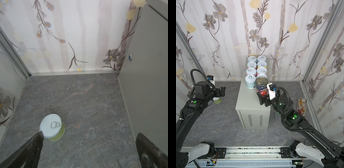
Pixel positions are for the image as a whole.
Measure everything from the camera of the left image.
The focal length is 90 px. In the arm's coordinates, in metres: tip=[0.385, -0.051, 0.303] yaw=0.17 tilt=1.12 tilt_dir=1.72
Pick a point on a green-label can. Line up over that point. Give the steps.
Green-label can: at (52, 127)
Where the gripper would land: (84, 153)
Gap right in the image ≈ -0.114 m
Gap up in the image ≈ 0.067 m
Image right, in the arm's axes = (cos(yaw), sin(yaw)) = (cos(0.17), sin(0.17)) = (0.986, 0.169)
Image up, in the arm's axes = (-sin(yaw), cos(yaw)) = (-0.169, 0.986)
Move = gap right · image right + gap up · image up = -0.114 · (0.986, 0.169) + 0.067 · (-0.169, 0.986) = (-0.124, 0.047) m
New position = tip + move = (0.385, -0.051) + (-0.124, 0.047) = (0.261, -0.004) m
Length of the move = √((-0.124)² + 0.047²) = 0.133 m
Lined up to begin with (within 0.02 m)? 0.133 ≥ 0.02, so no
